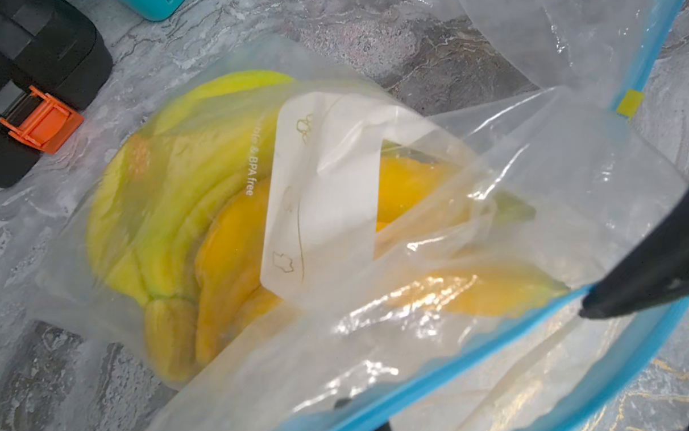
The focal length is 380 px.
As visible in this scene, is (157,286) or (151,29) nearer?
(157,286)

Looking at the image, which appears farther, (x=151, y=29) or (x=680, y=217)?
(x=151, y=29)

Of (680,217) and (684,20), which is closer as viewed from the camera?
(680,217)

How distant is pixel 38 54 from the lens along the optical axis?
0.258m

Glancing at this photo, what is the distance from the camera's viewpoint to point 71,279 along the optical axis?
284 mm

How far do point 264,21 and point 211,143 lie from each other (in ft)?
0.562

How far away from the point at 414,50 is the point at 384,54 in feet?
0.083

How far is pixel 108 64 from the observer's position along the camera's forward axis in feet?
1.012

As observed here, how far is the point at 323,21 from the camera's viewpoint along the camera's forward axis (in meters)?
0.318

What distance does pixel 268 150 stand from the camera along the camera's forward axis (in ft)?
0.603

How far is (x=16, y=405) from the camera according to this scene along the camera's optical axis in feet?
0.876

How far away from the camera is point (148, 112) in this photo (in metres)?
0.311

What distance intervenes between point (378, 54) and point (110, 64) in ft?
0.702

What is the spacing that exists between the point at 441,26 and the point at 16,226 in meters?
0.359

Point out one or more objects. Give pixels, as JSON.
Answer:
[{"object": "zip-top bag", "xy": [327, 369]}, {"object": "banana", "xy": [156, 190]}]

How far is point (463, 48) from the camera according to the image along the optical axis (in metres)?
0.303

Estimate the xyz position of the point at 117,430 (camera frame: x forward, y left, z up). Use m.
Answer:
(0.258, 0.146, -0.130)

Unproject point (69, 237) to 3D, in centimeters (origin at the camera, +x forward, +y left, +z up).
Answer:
(29.1, 20.1, -1.5)
